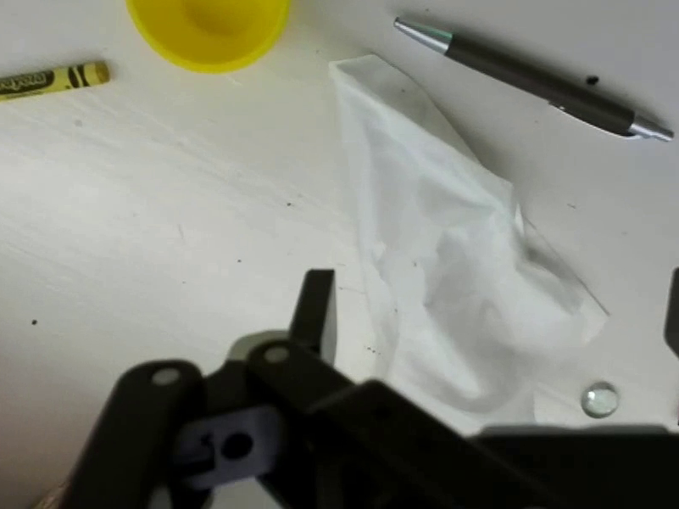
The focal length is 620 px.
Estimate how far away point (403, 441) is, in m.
0.09
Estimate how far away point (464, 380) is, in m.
0.31
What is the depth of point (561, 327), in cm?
31.2
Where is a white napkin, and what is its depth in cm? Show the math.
Location: (483, 319)
Edge pixels: (366, 291), (511, 185)
Size in pixels = sqrt((511 - 366)^2 + (291 - 185)^2) = 180 px
Physical size ≈ 8.5 cm
Depth = focal length * physical size / size in pixels = 620 * 8.5 / 180 = 29.3 cm
